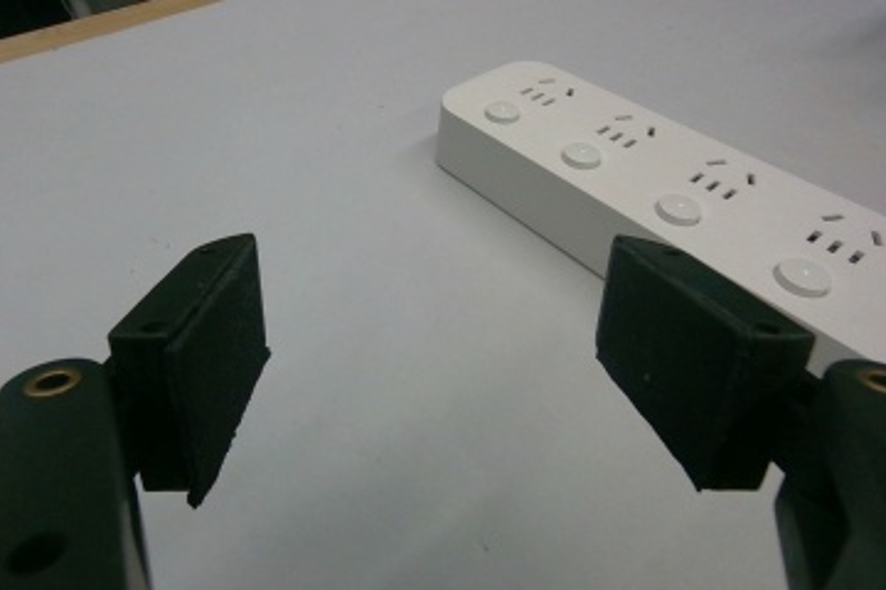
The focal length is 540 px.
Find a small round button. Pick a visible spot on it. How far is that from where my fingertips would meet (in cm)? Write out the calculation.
Where the fingertips would meet: pixel (441, 304), depth ≈ 11.2 cm
Small round button: pixel (801, 276), depth ≈ 16.2 cm
Ahead = object depth - fingertip depth = 16.2 - 11.2 = 5.0 cm
Right of the fingertips ≈ 11.4 cm
Down from the fingertips ≈ -0.8 cm
Straight-line distance = √(ahead² + right² + down²) = √(5.0² + 11.4² + (-0.8)²) = 12.5 cm
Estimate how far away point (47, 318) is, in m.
0.20
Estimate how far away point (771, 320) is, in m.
0.07
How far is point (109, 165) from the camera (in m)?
0.27
